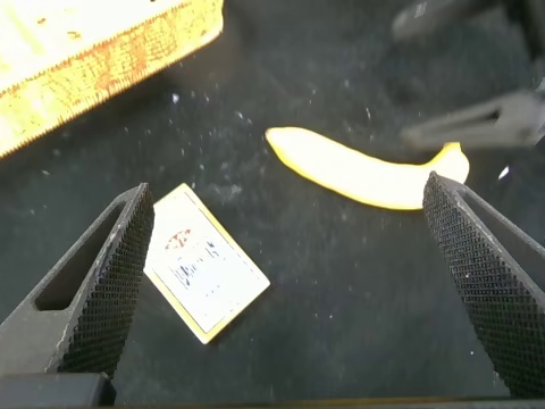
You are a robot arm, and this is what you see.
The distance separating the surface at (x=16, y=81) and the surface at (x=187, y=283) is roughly 163 millimeters.
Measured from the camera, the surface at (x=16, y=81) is 212 millimeters away.
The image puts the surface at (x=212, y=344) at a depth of 252 millimeters.
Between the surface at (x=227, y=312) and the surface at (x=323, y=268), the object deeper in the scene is the surface at (x=323, y=268).
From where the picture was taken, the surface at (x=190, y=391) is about 240 millimeters away.
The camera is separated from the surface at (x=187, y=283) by 246 millimeters.
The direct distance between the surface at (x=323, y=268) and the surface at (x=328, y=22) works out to 251 millimeters.
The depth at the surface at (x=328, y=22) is 373 millimeters.
